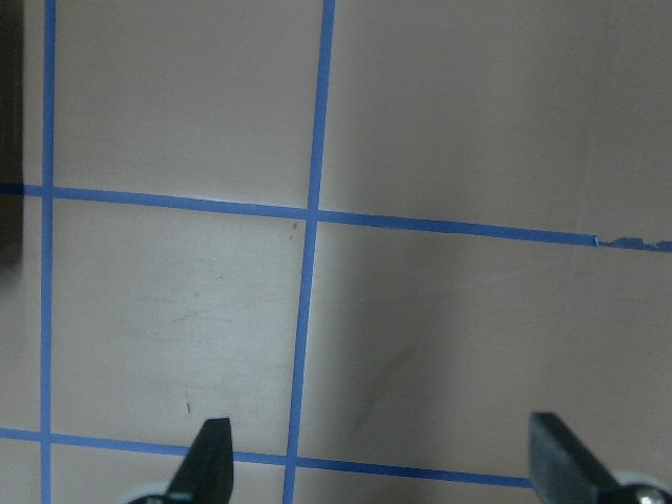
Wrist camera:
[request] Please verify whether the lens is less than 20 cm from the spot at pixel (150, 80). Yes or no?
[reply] No.
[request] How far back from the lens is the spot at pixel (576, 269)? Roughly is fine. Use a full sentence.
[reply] The z-distance from the camera to the spot at pixel (576, 269) is 44 cm.
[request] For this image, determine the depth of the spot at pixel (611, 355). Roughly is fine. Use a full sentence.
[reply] The camera depth at the spot at pixel (611, 355) is 45 cm.
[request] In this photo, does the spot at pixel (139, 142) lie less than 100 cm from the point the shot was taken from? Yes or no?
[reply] Yes.
